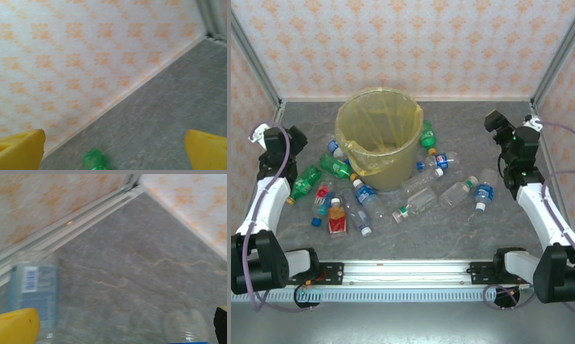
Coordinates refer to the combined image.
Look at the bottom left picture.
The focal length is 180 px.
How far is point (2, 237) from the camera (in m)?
0.295
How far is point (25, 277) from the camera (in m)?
0.219
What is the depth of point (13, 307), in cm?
20.2
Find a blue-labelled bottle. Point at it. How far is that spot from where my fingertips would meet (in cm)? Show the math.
Where the fingertips would meet: at (125, 316), depth ≈ 9.4 cm
Blue-labelled bottle: at (188, 338), depth ≈ 24.9 cm
Ahead = object depth − fingertip depth = 24.9 − 9.4 = 15.5 cm
Right of the fingertips ≈ 9.1 cm
Down from the fingertips ≈ 8.9 cm
Distance = √(ahead² + right² + down²) = √(15.5² + 9.1² + 8.9²) = 20.1 cm
